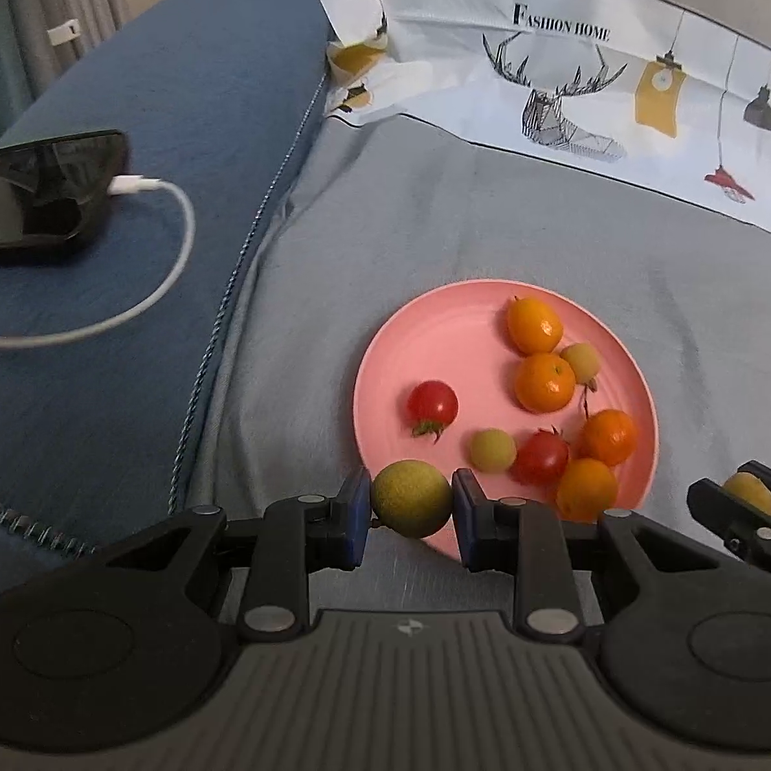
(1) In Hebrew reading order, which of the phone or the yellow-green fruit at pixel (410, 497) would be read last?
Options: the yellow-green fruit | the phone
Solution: the phone
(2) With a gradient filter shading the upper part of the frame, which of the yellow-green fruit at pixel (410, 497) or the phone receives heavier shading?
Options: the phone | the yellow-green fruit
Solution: the phone
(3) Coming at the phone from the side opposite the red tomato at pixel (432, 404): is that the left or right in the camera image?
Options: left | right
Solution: left
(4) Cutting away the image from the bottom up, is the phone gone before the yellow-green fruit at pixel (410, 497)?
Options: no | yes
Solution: no
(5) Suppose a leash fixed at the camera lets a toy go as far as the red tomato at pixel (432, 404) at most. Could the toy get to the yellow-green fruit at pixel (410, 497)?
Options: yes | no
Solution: yes
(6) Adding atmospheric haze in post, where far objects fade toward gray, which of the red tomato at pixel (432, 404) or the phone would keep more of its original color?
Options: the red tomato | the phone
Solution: the phone
